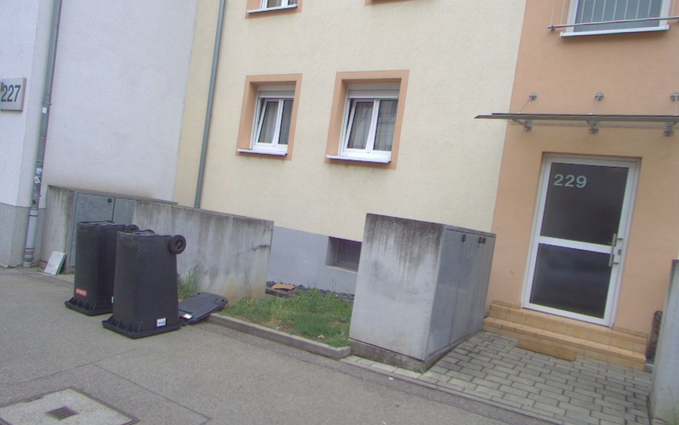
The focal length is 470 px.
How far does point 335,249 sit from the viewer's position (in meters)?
8.18

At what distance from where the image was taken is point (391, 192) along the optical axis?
7.47 m

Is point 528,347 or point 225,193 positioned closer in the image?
point 528,347

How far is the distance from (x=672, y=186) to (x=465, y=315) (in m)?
2.86

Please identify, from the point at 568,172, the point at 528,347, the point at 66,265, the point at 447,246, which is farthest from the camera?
the point at 66,265

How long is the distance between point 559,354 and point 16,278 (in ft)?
25.5

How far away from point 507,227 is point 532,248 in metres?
0.42

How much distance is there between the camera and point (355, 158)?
26.7 feet

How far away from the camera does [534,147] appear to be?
6383 millimetres

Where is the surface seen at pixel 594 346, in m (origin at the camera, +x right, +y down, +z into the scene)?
(3.05, 1.53, 5.50)

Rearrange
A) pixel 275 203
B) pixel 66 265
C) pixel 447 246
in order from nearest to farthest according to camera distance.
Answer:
pixel 447 246 → pixel 66 265 → pixel 275 203

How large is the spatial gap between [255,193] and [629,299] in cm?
625

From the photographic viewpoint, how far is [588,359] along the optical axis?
5.28m

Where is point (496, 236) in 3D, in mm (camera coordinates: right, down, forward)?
(2220, 323, 6575)

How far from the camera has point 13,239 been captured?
7583 millimetres

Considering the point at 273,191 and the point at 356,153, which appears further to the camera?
the point at 273,191

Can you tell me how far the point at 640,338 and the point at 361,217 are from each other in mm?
4141

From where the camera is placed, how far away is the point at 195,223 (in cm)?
632

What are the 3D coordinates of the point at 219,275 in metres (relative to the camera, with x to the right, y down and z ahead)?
(-1.55, 0.78, 6.00)

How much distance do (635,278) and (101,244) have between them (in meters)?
6.38

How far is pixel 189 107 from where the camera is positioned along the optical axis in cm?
1006

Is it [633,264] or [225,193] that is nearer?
[633,264]

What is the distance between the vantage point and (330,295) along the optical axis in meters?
7.08
